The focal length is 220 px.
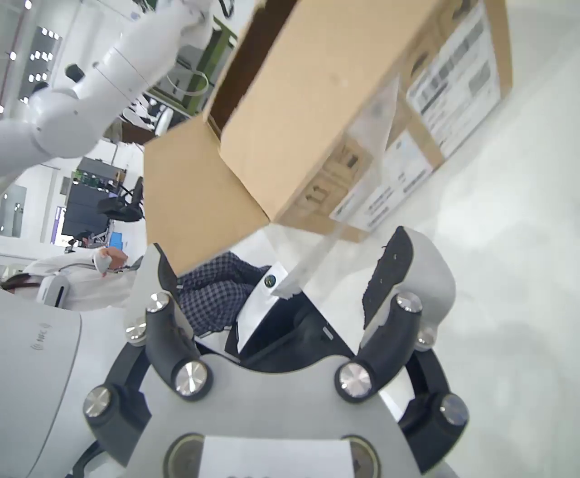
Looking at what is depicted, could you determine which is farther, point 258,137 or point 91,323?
point 91,323

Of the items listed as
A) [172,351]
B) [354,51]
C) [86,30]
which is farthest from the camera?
[86,30]

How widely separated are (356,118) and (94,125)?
18.59 inches

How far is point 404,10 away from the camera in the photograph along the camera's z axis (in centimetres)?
12.1

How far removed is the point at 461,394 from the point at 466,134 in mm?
268

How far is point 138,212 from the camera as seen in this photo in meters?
2.766

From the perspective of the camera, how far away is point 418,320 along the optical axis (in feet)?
0.226

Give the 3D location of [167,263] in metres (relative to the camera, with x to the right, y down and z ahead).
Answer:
(-0.054, 0.016, 0.104)

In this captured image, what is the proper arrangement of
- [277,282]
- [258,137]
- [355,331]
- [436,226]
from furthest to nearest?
[277,282] > [355,331] > [436,226] > [258,137]

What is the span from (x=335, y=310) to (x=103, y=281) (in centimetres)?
87.6

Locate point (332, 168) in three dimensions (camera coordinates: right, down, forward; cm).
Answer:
(4.1, -4.9, 17.0)

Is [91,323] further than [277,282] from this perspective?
No

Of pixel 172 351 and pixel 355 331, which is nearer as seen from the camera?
pixel 172 351

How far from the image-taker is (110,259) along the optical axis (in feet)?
2.703

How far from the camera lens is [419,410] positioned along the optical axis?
63 mm

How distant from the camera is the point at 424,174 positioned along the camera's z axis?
0.236m

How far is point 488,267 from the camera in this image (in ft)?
0.637

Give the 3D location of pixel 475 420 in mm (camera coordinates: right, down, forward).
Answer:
(185, 180, 179)

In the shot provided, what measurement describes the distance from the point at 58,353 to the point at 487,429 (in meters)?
0.465

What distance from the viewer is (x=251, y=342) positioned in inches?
30.22

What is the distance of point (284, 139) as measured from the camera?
0.181 metres

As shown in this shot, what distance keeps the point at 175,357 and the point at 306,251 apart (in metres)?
0.313

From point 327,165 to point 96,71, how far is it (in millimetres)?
460
